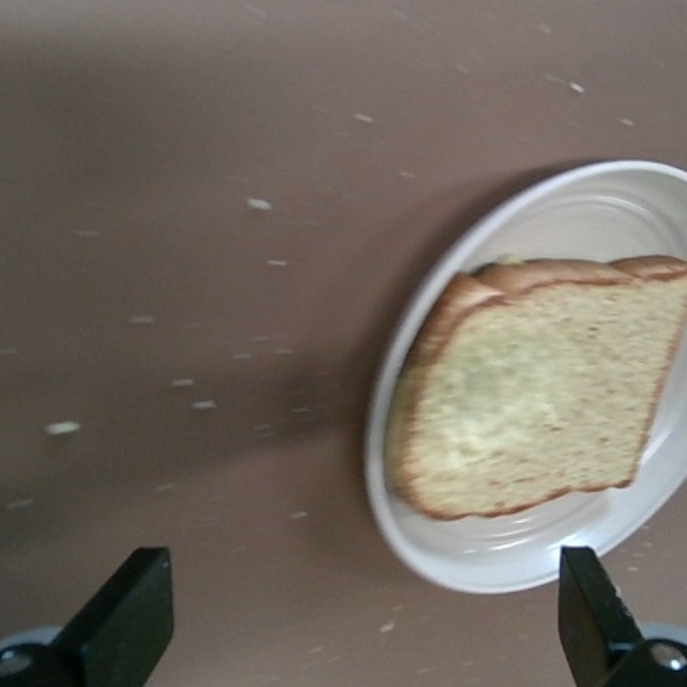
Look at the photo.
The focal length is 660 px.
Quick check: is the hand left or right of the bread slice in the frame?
left
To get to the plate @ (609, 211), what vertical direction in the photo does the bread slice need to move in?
up
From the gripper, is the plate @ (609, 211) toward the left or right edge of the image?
right
